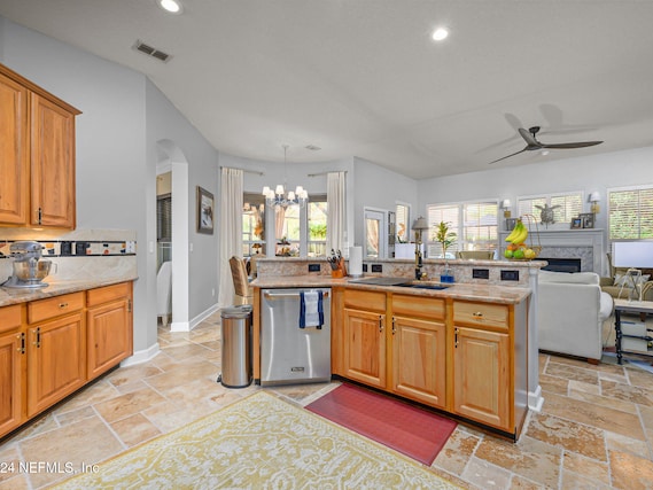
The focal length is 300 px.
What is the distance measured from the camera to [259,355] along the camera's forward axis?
2.69m

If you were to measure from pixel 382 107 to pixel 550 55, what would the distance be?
180cm

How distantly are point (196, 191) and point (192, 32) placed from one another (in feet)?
8.35

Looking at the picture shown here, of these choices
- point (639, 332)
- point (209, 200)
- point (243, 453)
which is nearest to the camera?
point (243, 453)

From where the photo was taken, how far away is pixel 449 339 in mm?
2056

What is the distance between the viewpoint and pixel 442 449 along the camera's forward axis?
181 cm

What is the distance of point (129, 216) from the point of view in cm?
322

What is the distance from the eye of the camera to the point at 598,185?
5.94m

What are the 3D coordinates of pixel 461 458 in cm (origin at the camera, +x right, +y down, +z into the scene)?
(80, 125, 173)

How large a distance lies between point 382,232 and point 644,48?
16.3 feet

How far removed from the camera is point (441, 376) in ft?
6.90

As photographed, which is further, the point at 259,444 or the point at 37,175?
the point at 37,175

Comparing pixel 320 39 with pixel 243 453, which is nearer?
pixel 243 453

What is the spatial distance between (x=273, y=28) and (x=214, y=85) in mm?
1253

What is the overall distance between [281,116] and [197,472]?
3.95m

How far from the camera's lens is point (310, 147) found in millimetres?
5559

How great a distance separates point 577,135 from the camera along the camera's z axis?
15.8 feet

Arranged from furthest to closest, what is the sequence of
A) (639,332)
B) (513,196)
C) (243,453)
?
(513,196) → (639,332) → (243,453)

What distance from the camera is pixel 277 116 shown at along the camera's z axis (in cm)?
422

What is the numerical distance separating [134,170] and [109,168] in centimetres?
21

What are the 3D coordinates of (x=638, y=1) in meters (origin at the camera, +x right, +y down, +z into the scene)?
(2.29, -1.78, 2.11)

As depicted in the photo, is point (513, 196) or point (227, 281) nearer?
point (227, 281)

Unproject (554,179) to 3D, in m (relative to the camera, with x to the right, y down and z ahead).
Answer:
(5.05, -1.44, 6.43)
